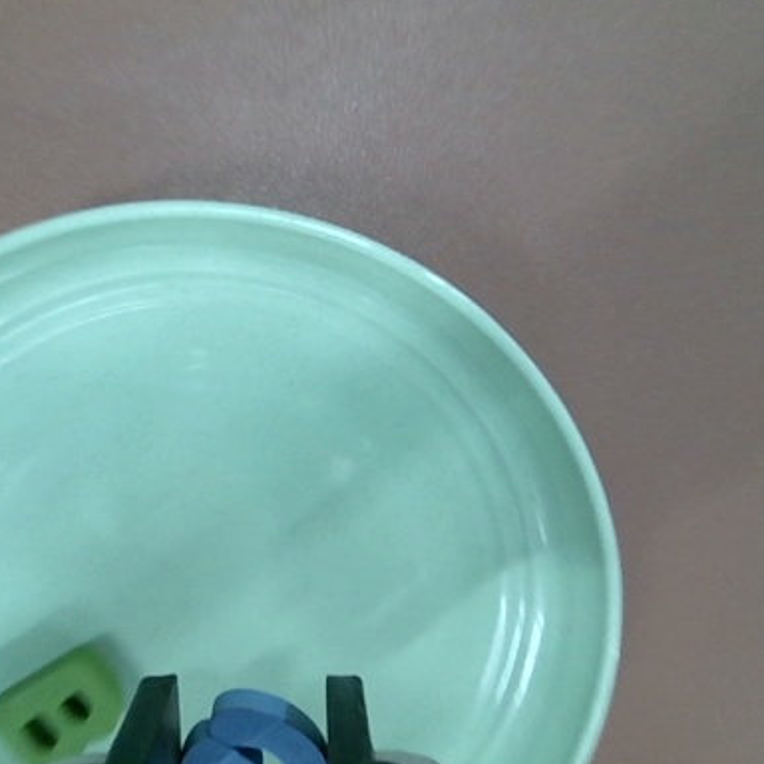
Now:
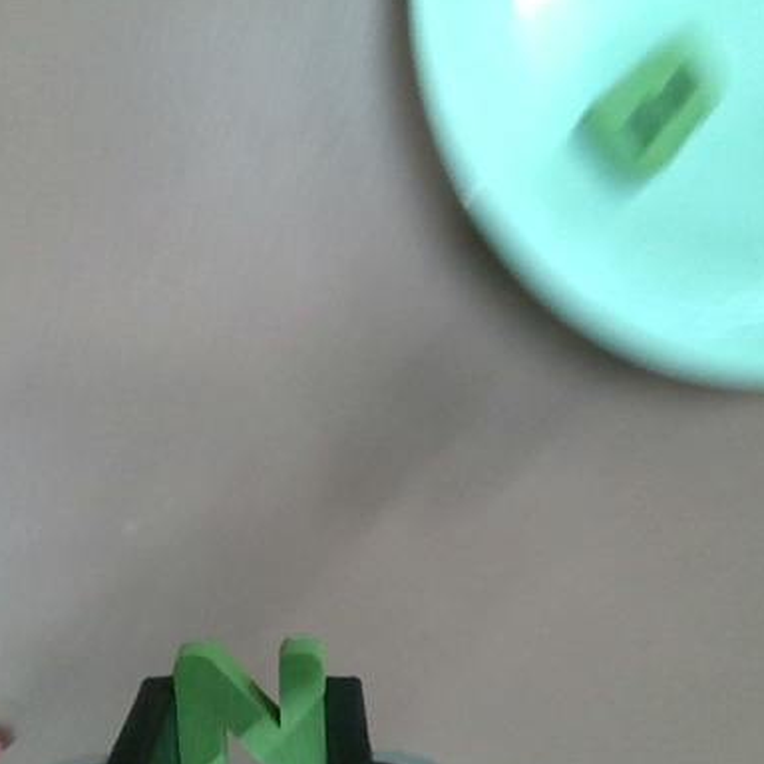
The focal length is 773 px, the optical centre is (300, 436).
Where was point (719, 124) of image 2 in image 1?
hidden
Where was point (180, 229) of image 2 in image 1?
out of view
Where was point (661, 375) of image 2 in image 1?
out of view
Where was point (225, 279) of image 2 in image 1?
out of view
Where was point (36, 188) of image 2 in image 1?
out of view
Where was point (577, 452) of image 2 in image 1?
out of view
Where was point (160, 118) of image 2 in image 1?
out of view
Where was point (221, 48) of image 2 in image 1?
out of view
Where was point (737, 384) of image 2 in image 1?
out of view
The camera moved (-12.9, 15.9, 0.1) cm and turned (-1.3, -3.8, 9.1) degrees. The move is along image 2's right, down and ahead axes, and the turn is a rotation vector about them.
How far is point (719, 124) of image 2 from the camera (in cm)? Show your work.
Same point in image 1: hidden, so can't triangulate
Depth ~ 20.5 cm
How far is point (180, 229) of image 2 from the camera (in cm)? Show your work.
Same point in image 1: out of view, so can't triangulate
Depth ~ 21.0 cm
